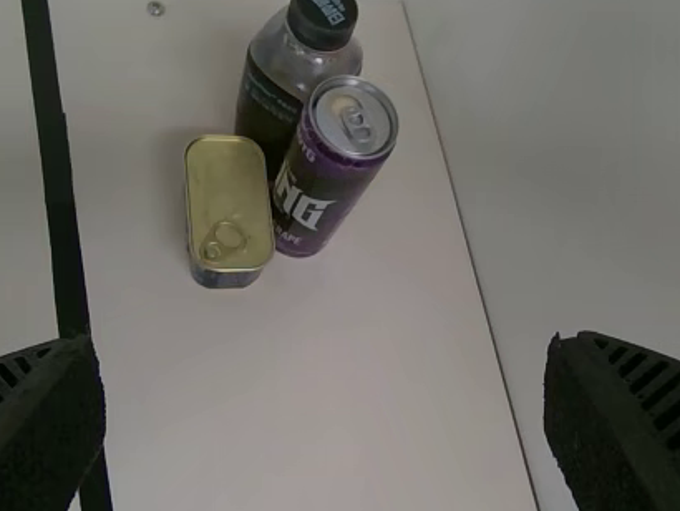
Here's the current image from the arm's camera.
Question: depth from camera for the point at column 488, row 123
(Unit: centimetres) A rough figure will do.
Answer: 52 centimetres.

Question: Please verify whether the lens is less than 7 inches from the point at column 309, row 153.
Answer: No

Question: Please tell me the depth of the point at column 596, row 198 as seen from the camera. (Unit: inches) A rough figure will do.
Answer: It's about 16 inches away.

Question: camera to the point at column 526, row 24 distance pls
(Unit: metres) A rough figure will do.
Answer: It's about 0.47 metres away.

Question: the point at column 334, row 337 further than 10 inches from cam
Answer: Yes

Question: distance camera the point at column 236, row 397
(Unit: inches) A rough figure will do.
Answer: 18 inches from the camera.

